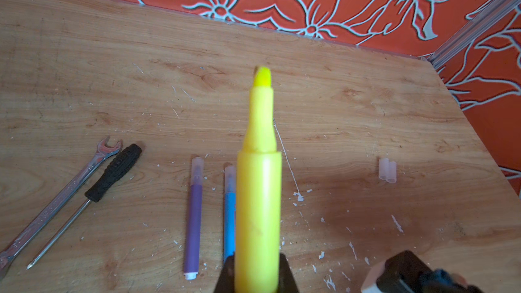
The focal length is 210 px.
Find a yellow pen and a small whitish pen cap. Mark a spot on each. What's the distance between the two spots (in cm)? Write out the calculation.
Yellow pen: pixel (259, 156), depth ≈ 6.3 cm
Small whitish pen cap: pixel (197, 161), depth ≈ 28.5 cm
Gap across the image ≈ 7.7 cm
Depth gap = 28.5 − 6.3 = 22.2 cm
Straight-line distance = √(gap across the image² + depth gap²) = √(7.7² + 22.2²) = 23.5 cm
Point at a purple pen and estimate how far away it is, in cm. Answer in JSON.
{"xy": [193, 227], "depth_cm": 24.5}
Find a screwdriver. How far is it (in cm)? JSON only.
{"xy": [125, 159], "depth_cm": 25.3}
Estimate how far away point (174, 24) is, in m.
0.405
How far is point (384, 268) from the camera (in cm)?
17.1
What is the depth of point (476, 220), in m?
0.393
